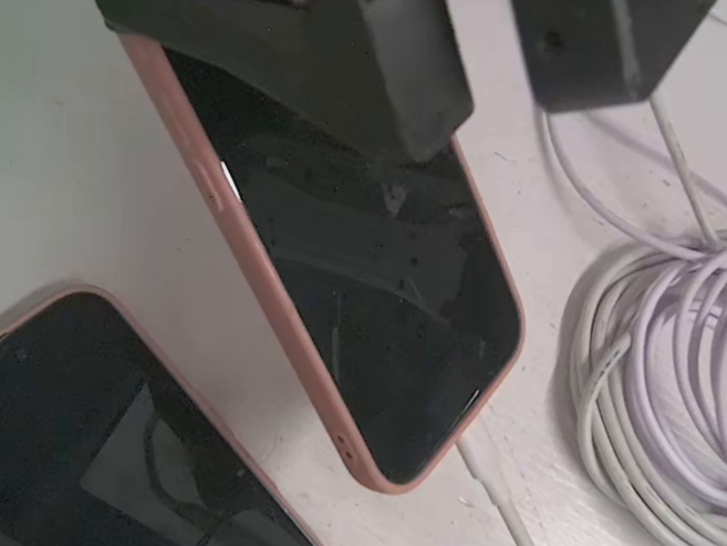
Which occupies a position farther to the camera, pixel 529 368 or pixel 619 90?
pixel 529 368

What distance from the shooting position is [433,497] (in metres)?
0.25

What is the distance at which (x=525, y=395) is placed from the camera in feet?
0.88

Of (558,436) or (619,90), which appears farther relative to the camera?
(558,436)

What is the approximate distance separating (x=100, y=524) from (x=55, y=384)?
0.04 meters

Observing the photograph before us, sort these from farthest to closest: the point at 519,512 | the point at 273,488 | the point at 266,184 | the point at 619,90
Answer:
1. the point at 519,512
2. the point at 273,488
3. the point at 266,184
4. the point at 619,90

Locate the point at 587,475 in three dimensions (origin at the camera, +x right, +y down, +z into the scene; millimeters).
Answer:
(78, 66, 266)

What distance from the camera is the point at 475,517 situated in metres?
0.25

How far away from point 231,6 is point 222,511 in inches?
5.88

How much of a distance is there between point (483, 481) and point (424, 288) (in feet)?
0.31

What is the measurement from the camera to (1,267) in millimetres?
230

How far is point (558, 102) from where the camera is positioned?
0.09 metres

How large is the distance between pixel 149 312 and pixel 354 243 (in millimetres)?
93

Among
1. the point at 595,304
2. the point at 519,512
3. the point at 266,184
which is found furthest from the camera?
the point at 595,304

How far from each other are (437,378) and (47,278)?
128mm

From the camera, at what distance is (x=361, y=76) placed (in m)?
0.10

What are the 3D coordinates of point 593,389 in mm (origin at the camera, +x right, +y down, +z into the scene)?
(81, 38, 264)

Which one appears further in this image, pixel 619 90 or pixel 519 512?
pixel 519 512

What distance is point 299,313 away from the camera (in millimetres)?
170

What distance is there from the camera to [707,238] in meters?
0.31

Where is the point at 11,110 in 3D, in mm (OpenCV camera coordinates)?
(-119, -52, 248)

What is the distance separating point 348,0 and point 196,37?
0.129 feet

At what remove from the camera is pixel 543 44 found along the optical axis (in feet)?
0.30
